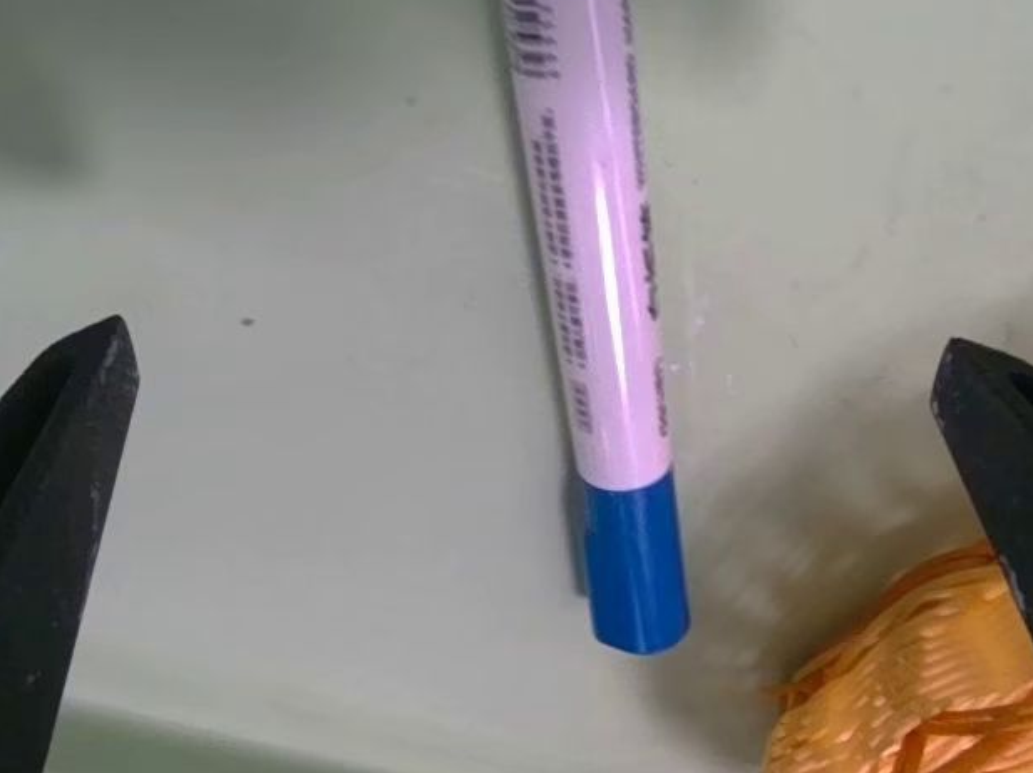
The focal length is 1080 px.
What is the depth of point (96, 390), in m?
0.108
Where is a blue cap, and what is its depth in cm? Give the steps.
Position in the image: (632, 519)
Opposite edges: (585, 571), (681, 560)
Size in the image = sqrt((681 - 585)^2 + (571 - 560)^2) = 97 px
Physical size: about 1.7 cm
Distance from the camera = focal length * physical size / size in the image = 1080 * 1.7 / 97 = 18.9 cm
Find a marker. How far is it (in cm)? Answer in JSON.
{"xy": [595, 231], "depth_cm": 15.3}
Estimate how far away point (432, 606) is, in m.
0.195
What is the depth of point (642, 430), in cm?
17.4
